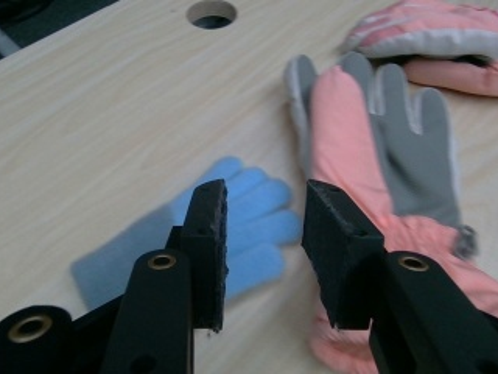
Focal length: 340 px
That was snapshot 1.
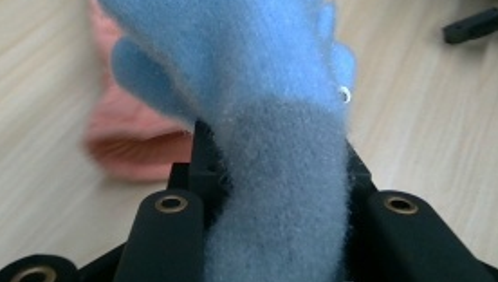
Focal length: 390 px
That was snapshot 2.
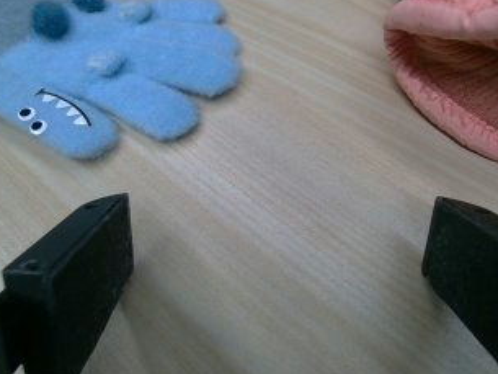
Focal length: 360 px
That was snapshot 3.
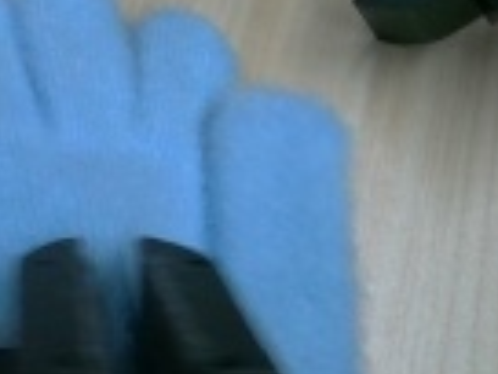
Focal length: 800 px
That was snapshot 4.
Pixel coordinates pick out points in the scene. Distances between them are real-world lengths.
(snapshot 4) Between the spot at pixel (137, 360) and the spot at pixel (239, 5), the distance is 9.8 centimetres.
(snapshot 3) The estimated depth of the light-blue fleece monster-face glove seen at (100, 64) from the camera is 12.6 centimetres.
